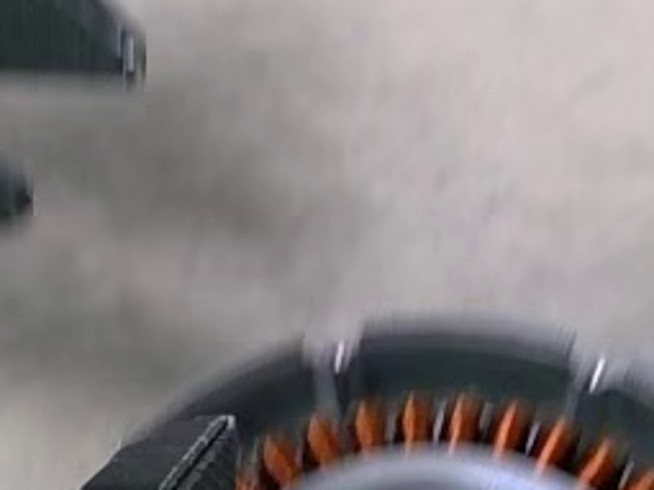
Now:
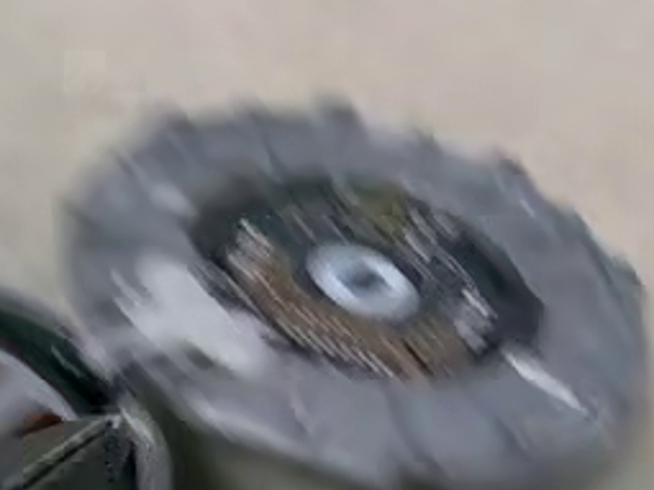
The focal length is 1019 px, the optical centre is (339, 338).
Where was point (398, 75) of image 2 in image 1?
out of view
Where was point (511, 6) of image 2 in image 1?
out of view
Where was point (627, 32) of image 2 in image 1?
out of view
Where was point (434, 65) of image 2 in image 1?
out of view
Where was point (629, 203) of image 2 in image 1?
out of view
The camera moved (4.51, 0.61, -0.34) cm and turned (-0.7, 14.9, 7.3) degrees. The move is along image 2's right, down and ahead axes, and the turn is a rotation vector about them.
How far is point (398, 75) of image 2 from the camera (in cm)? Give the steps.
In image 1: out of view, so can't triangulate
Estimated depth: about 19.3 cm
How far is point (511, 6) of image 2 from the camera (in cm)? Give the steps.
In image 1: out of view, so can't triangulate
Estimated depth: about 21.3 cm
